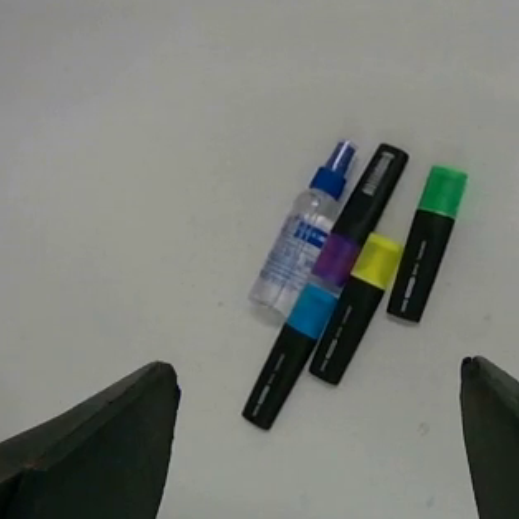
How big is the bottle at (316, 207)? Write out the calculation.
Physical size ~ 13.0 cm
Endpoints: (267, 310), (348, 142)
Size in the image = sqrt((348 - 267)**2 + (310 - 142)**2) = 187 px
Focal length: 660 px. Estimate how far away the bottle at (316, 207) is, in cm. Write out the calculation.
Distance from the camera = focal length * physical size / size in the image = 660 * 13.0 / 187 = 45.9 cm
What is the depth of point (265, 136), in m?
0.501
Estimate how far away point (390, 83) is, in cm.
47.3
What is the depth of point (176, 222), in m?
0.515
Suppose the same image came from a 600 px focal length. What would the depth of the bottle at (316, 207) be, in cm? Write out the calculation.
Distance from the camera = focal length * physical size / size in the image = 600 * 13.0 / 187 = 41.7 cm
